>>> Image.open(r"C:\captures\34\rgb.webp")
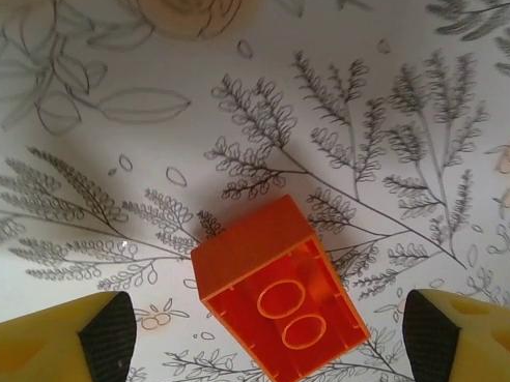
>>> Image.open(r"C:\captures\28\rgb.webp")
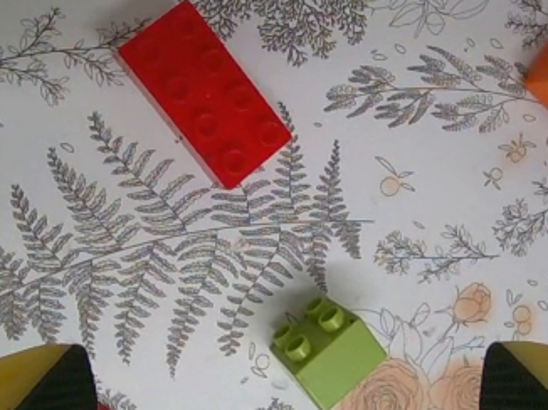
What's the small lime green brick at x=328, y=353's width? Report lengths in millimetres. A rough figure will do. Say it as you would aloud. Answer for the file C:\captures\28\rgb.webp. thirty-one millimetres
